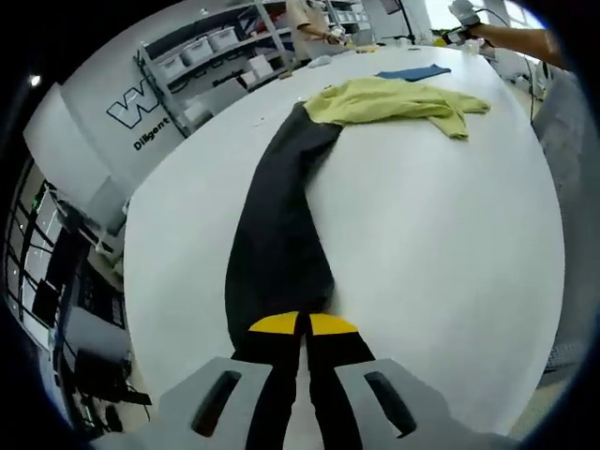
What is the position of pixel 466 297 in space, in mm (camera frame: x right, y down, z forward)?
(111, 50, 95)

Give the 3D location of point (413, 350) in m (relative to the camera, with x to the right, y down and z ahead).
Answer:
(0.068, 0.078, 0.092)

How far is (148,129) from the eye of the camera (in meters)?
1.470

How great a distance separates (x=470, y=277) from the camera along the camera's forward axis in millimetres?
102

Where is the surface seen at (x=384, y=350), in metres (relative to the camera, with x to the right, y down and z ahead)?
(0.051, 0.079, 0.100)

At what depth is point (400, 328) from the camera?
0.105 m

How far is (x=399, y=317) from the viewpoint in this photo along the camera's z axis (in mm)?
109

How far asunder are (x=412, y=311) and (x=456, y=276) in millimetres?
42

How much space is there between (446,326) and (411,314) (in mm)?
28

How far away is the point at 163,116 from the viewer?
1496 millimetres

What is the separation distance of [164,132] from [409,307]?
2.394 m

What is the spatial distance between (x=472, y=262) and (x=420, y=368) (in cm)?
8.5

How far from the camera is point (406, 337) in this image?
9.9 cm

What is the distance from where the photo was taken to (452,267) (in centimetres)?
11.2

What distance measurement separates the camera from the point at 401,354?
0.093 m

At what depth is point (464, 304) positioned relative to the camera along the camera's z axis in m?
0.094
